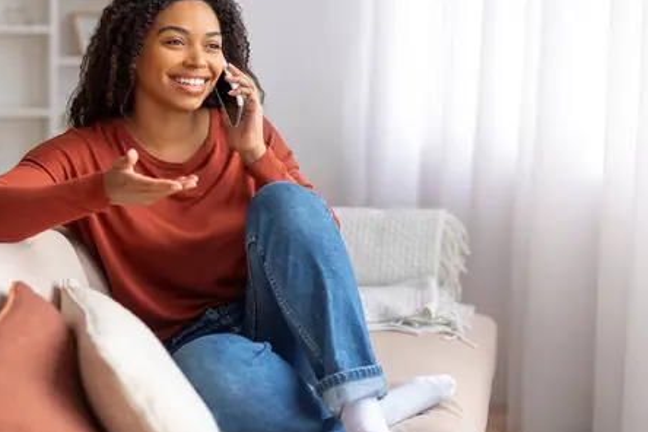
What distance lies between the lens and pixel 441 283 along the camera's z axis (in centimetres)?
323

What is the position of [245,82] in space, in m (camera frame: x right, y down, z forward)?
(-0.14, -0.24, 2.36)

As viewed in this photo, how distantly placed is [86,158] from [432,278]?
1134 millimetres

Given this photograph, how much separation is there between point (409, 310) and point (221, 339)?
104 cm

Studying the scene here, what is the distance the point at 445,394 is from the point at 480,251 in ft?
4.96

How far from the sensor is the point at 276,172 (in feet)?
7.66

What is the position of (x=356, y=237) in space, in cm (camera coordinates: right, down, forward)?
(8, 5, 324)

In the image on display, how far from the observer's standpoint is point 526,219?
349 cm

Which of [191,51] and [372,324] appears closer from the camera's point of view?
[191,51]

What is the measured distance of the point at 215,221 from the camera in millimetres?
2311

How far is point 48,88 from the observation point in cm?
503

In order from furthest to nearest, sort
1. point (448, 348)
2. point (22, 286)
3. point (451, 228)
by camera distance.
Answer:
point (451, 228) > point (448, 348) > point (22, 286)

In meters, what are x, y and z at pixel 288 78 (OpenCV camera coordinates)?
(-0.12, -0.45, 4.32)

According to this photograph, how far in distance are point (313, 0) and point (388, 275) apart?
1444mm

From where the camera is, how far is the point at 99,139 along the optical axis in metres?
2.34

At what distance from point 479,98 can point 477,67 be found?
16cm

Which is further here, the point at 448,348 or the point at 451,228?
the point at 451,228

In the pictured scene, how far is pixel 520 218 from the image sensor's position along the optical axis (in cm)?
351

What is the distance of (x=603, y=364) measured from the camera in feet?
10.1

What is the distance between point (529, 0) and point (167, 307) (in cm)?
154

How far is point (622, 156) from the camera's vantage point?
2.99 m

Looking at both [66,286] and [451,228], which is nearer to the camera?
[66,286]

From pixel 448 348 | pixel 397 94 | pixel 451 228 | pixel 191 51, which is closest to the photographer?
pixel 191 51
